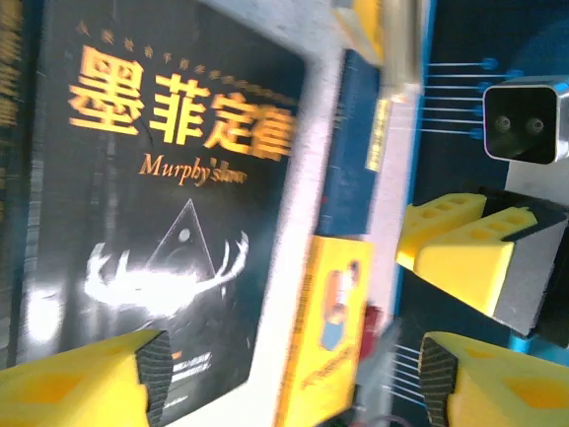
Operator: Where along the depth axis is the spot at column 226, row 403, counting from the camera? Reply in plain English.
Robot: The scene depth at the spot at column 226, row 403 is 12.0 inches.
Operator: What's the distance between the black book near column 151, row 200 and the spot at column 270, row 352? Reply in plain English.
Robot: The straight-line distance between the black book near column 151, row 200 and the spot at column 270, row 352 is 9.3 inches.
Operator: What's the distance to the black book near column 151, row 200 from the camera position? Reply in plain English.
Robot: Seen from the camera, the black book near column 151, row 200 lies at a depth of 6.4 inches.
